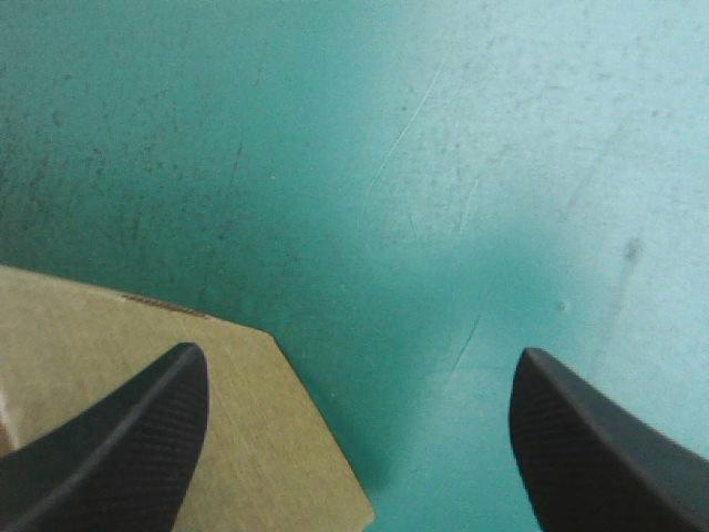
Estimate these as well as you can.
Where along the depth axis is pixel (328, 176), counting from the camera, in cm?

27.1 centimetres

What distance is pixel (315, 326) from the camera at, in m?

0.276 metres

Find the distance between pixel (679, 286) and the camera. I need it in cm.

23.1 centimetres

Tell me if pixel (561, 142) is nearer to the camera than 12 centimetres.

no

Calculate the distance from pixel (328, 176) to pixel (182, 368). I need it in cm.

17.7 centimetres

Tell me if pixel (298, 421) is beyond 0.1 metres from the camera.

yes

